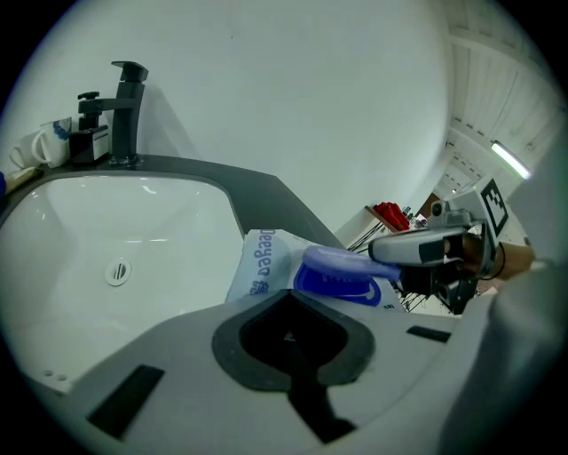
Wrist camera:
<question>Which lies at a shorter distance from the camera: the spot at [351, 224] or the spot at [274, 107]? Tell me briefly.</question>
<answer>Should be the spot at [274, 107].</answer>
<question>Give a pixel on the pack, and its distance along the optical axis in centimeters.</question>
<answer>[264, 261], 11.5 cm</answer>
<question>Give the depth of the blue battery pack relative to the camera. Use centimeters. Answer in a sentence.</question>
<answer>There isn't a blue battery pack in this view.</answer>
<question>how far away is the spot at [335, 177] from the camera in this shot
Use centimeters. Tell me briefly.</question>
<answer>Somewhere near 58.3 cm.</answer>
